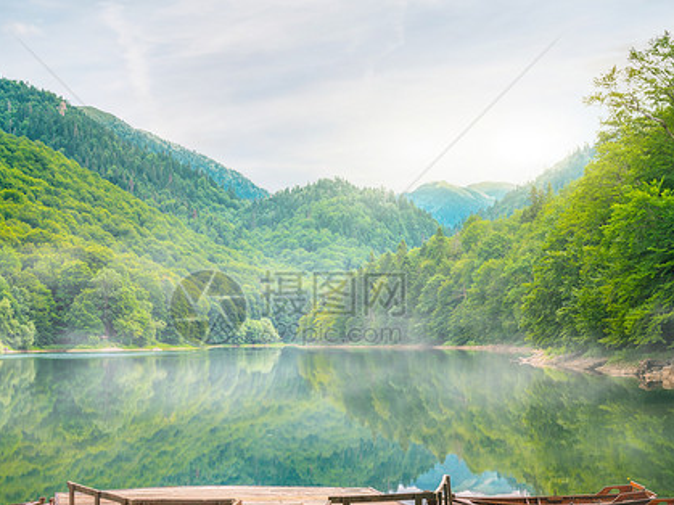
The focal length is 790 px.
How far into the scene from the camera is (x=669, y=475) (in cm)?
2205

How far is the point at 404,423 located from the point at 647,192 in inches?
1155

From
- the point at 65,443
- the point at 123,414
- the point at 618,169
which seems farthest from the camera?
the point at 618,169

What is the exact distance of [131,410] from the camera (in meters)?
40.8

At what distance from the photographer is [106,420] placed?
36498 millimetres

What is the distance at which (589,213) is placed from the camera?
70.8 meters

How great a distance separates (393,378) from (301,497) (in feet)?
160

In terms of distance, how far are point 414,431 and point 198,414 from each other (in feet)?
41.5

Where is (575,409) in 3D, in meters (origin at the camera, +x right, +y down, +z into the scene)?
(11.34, 7.56, 38.31)

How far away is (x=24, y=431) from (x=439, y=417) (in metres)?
18.7

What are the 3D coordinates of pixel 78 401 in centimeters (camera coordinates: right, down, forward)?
(-1512, 869, 4494)

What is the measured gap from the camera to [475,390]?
2026 inches

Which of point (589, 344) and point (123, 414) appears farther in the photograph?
point (589, 344)

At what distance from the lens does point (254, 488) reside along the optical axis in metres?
18.1

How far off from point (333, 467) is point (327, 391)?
28.7 metres

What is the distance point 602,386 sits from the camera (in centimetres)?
5154

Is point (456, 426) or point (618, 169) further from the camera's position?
point (618, 169)

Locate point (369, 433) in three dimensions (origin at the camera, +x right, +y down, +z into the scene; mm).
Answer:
(1330, 7652, 33116)

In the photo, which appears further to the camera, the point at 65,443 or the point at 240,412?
the point at 240,412

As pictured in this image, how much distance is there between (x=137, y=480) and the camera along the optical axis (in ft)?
74.5

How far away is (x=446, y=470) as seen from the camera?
2469cm

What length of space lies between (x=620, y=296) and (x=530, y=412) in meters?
26.1

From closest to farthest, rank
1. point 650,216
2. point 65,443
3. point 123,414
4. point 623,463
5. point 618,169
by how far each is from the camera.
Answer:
point 623,463 → point 65,443 → point 123,414 → point 650,216 → point 618,169
